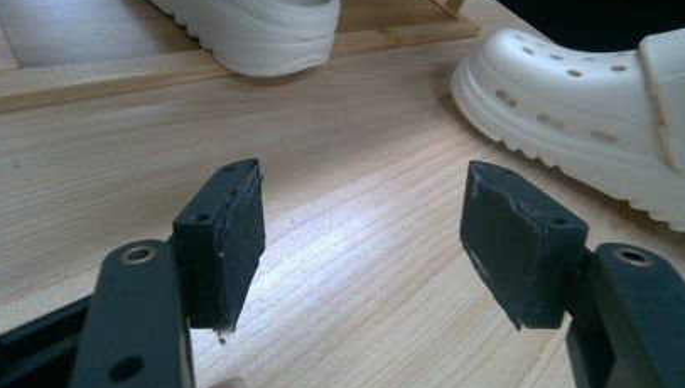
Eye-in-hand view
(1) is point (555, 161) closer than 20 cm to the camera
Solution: No.
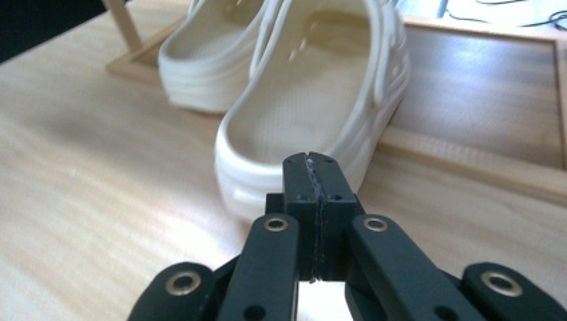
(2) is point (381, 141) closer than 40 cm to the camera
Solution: Yes.
